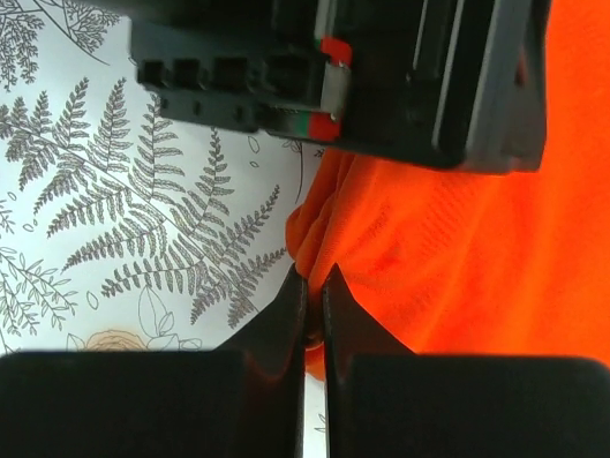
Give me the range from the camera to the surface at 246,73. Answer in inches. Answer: 3.7
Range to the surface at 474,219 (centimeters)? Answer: 16.1
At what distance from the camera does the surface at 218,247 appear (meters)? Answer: 0.217
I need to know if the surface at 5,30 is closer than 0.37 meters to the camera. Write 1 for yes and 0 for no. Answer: 1
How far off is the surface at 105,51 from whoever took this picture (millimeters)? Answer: 210
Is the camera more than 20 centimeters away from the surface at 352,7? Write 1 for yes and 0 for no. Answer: 0
